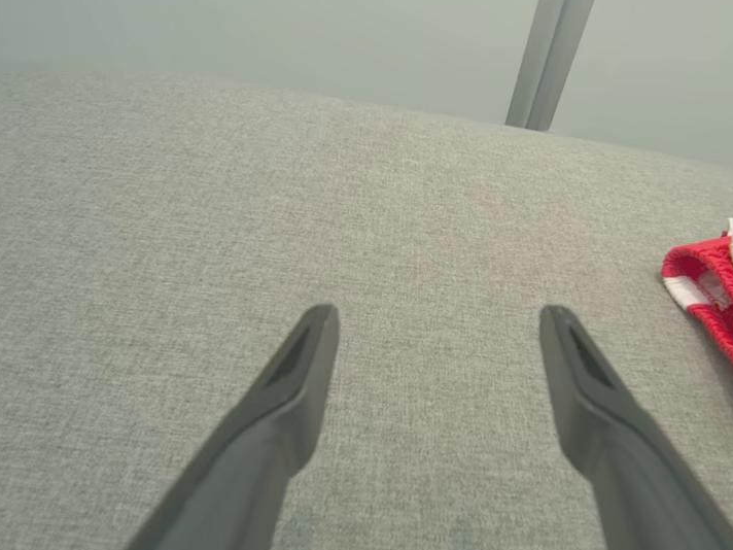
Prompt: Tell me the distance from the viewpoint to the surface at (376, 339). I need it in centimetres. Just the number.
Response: 19.3

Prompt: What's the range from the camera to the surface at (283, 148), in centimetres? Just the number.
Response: 30.1

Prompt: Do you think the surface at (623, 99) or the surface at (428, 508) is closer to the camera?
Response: surface at (428, 508)

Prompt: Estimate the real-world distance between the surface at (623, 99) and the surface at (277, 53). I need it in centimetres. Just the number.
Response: 47.5

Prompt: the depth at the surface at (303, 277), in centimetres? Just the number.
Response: 21.5

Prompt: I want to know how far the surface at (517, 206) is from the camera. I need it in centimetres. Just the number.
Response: 27.5

